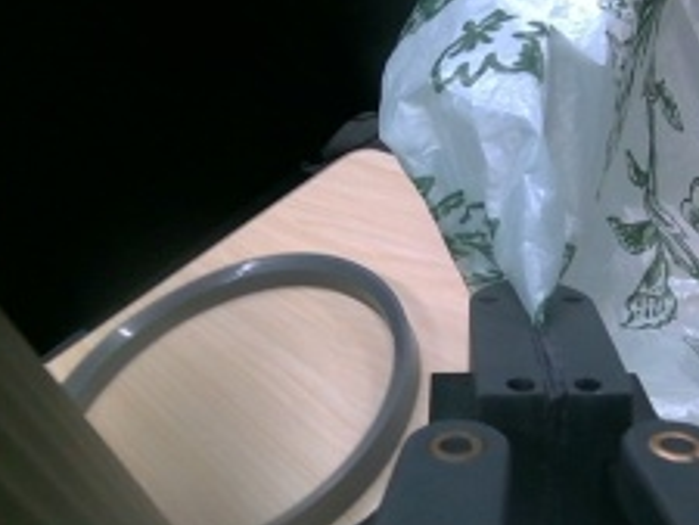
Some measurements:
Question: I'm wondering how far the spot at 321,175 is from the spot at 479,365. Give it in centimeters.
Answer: ~58.7 cm.

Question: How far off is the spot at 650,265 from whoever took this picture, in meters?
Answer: ~0.167 m.

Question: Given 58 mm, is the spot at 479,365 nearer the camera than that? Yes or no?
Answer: No.

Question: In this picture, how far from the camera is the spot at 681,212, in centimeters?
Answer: ~17.7 cm.

